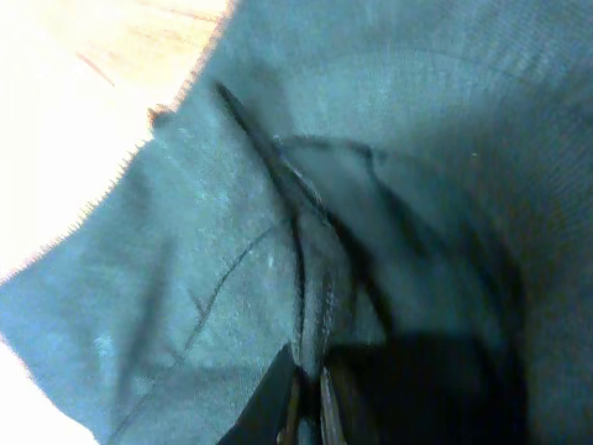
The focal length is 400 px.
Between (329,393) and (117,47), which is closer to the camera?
(329,393)

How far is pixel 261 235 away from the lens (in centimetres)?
15.7

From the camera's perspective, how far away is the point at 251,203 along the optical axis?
6.35 inches

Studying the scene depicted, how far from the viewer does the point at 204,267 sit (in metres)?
0.170

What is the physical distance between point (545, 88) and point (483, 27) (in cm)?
2.9

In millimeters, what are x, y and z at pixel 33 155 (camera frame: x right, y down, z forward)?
(-177, -46, 275)

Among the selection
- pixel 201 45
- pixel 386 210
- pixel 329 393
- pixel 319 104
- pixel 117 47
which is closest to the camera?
pixel 329 393

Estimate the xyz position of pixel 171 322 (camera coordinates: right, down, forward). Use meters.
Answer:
(-0.054, 0.043, 0.174)

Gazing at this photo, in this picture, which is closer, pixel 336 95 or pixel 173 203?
pixel 336 95

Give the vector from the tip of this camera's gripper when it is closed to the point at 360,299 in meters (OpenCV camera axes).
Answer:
(0.018, -0.009, 0.037)

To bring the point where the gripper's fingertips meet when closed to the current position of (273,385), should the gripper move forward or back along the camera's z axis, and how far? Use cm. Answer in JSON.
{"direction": "back", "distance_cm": 2.3}

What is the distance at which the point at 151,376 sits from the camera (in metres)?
0.173

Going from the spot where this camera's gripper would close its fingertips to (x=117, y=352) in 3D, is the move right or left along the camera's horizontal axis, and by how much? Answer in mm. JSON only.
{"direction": "left", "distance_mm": 81}

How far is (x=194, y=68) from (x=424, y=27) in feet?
0.414

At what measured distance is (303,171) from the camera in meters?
0.159

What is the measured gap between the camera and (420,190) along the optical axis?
140 millimetres

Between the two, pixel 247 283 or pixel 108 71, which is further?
pixel 108 71

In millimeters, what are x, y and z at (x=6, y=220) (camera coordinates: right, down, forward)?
(-203, -1, 286)

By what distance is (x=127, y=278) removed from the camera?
18.3 centimetres

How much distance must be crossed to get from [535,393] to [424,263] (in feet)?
0.164

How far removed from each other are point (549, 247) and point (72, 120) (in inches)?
10.68

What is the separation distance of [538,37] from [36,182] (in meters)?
0.294

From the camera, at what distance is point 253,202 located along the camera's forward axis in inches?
6.34

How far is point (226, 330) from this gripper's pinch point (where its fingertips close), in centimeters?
7.2

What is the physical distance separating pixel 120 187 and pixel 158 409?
0.101 meters

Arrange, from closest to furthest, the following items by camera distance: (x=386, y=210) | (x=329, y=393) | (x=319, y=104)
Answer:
1. (x=329, y=393)
2. (x=386, y=210)
3. (x=319, y=104)

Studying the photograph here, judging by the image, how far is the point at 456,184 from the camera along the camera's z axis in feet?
0.452
